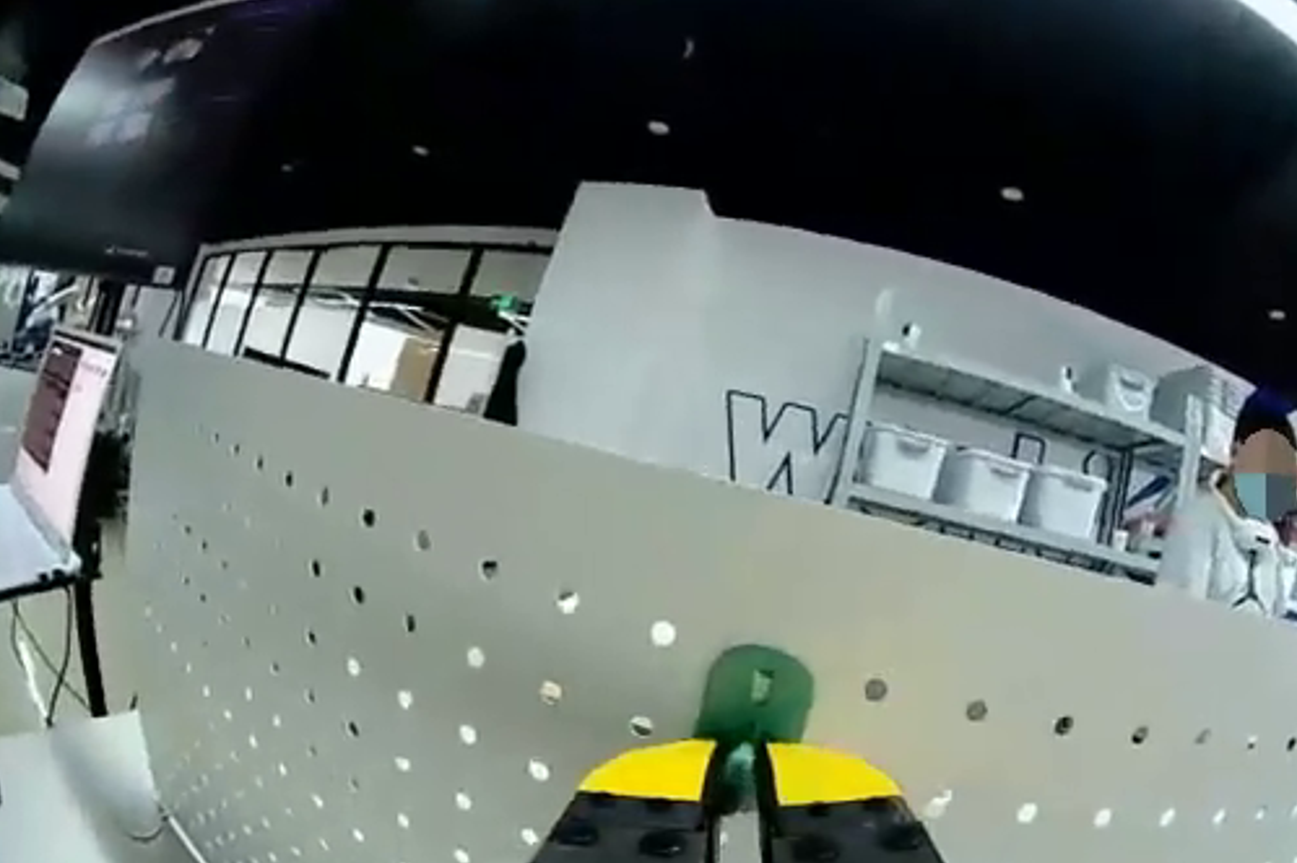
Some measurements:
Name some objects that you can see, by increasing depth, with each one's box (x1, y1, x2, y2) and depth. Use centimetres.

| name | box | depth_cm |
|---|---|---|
| white storage bin | [1021, 465, 1107, 538] | 192.9 |
| white storage bin | [858, 424, 946, 499] | 198.0 |
| white storage bin | [1076, 364, 1154, 419] | 198.7 |
| white storage bin | [936, 447, 1029, 522] | 200.2 |
| metal shelving unit | [832, 296, 1201, 580] | 215.9 |

